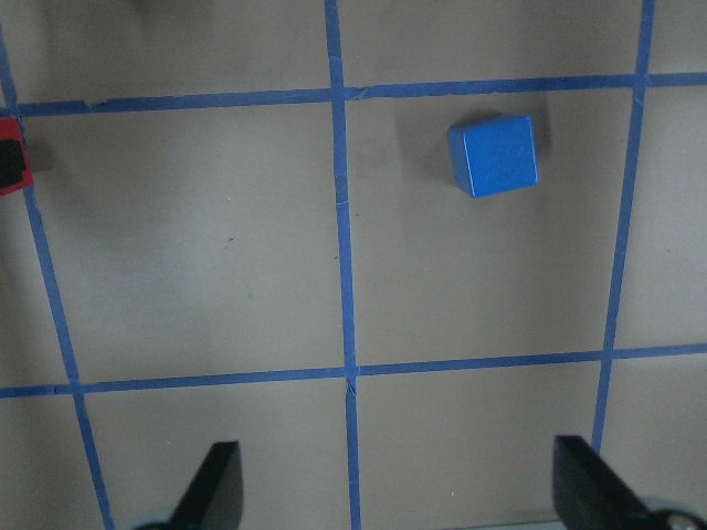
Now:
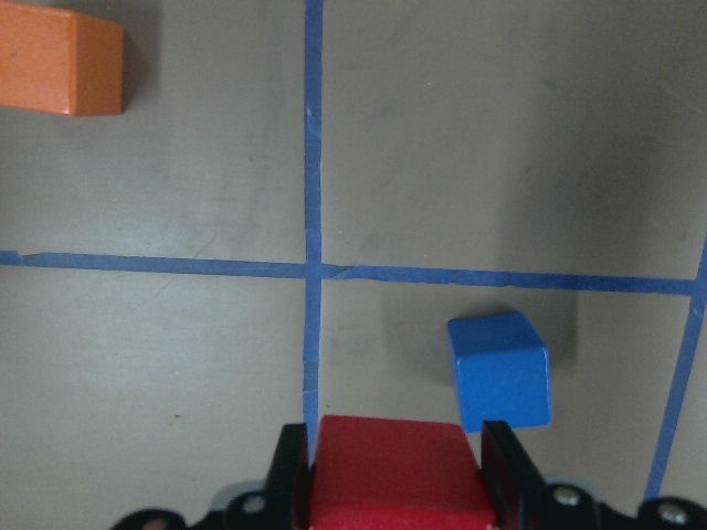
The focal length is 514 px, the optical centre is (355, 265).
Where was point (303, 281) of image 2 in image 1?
[329, 103]
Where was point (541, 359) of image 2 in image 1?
[528, 127]
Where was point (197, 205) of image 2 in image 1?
[238, 44]
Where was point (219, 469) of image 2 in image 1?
[269, 285]
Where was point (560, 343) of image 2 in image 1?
[537, 138]
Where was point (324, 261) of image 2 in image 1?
[345, 84]
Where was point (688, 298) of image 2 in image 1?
[631, 90]
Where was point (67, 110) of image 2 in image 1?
out of view
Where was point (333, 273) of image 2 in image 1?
[353, 94]
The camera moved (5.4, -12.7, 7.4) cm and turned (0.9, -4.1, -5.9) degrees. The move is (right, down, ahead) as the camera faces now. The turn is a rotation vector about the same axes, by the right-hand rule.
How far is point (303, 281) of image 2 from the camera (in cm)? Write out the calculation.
Same point in image 1: (329, 103)
Lens distortion: small
With the camera's turn undone = (329, 103) rotated by (-0.9, 4.1, 5.9) degrees = (382, 112)
Shift in y = 112 - 281 = -169 px
Pixels from centre = 112 - 265 = -153 px
Depth = (focal length × move down - pixels from centre × move ahead) / shift = (514 × (-12.7) - (-153) × 7.4) / (-169) = (-6527.8 - (-1132.2)) / (-169) = -5395.6 / (-169) = 31.9 cm
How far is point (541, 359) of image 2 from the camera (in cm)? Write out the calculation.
Same point in image 1: (528, 127)
Lens distortion: small
With the camera's turn undone = (528, 127) rotated by (-0.9, 4.1, 5.9) degrees = (583, 153)
Shift in y = 153 - 359 = -206 px
Pixels from centre = 153 - 265 = -112 px
Depth = (focal length × move down - pixels from centre × move ahead) / shift = (514 × (-12.7) - (-112) × 7.4) / (-206) = (-6527.8 - (-828.8)) / (-206) = -5699 / (-206) = 27.7 cm
